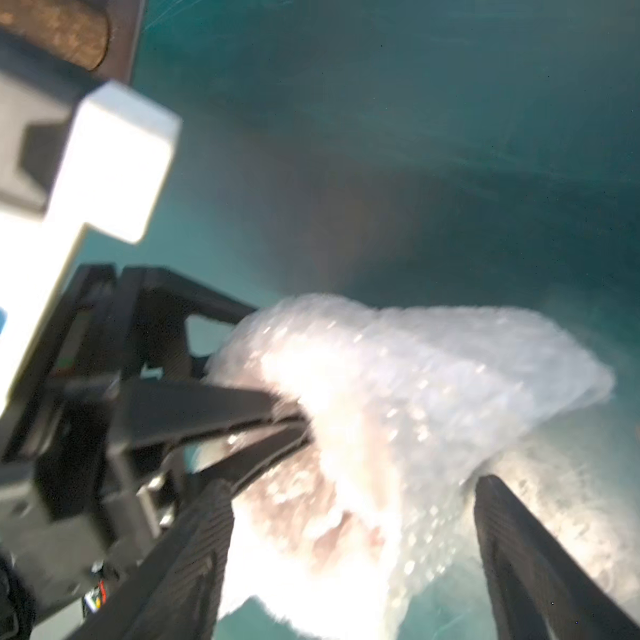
Relative move from jaws to the bubble wrap at (421, 390)? Answer in a sentence.
Answer: My fingers reach the bubble wrap at (421, 390) once I move 0.023 m right, 0.021 m up and 0.024 m forward.
